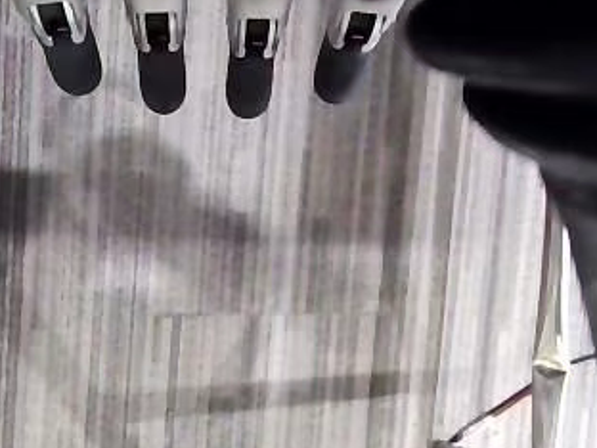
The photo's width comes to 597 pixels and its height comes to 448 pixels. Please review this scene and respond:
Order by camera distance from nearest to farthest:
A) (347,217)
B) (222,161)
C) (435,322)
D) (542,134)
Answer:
(542,134)
(222,161)
(347,217)
(435,322)

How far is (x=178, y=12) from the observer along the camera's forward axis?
0.14 meters

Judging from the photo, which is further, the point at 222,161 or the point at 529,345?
the point at 529,345

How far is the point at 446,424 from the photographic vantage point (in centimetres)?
80.1

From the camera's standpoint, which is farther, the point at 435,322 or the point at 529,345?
the point at 529,345

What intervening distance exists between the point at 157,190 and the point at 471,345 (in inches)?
18.84

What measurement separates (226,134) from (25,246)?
0.24m

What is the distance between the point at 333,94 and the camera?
17.5 cm

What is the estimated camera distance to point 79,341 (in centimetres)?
57.0

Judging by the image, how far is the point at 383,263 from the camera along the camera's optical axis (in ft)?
2.43

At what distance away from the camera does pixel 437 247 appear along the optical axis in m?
0.78

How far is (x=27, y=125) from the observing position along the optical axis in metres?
0.54

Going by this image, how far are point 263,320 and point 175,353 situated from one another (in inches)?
4.29

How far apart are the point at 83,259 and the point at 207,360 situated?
0.18 meters

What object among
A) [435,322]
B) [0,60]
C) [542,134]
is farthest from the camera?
[435,322]

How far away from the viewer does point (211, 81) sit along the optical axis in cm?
62.4

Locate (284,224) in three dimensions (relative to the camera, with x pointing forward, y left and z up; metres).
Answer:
(0.674, 0.018, -0.001)

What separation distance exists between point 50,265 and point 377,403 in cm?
43.8

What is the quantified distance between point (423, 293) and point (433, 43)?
0.71 meters

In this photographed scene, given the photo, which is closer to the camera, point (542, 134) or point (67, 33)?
point (542, 134)

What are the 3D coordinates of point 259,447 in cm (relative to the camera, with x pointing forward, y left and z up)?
(67.3, 4.7, -26.1)

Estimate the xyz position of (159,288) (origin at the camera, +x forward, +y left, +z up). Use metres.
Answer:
(0.608, 0.149, -0.069)

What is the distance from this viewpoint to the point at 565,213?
91mm
